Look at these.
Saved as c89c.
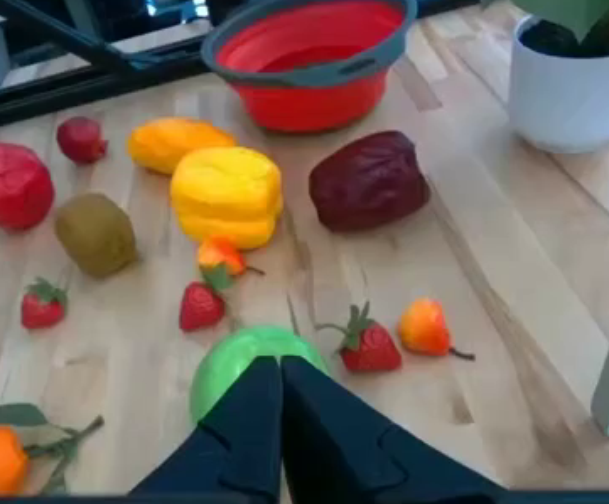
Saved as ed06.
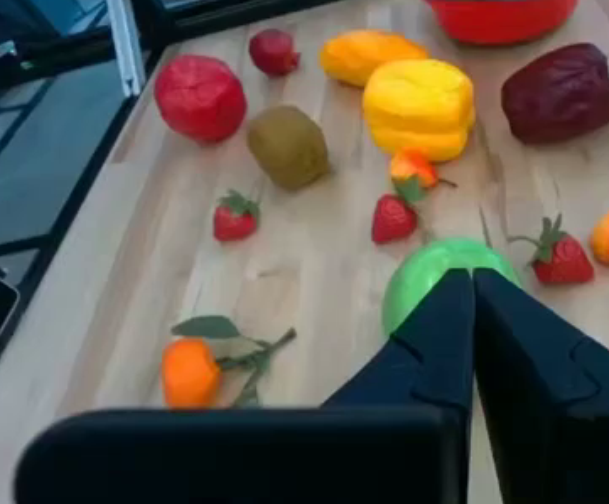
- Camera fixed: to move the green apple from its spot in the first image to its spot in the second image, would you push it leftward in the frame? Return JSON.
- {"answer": "no"}
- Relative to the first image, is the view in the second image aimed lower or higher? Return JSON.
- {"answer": "lower"}
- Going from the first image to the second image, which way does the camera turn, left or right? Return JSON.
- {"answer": "left"}
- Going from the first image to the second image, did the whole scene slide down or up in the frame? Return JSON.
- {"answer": "up"}
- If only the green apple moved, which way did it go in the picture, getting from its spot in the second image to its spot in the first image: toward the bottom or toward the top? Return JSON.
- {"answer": "toward the bottom"}
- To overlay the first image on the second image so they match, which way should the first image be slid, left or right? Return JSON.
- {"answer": "right"}
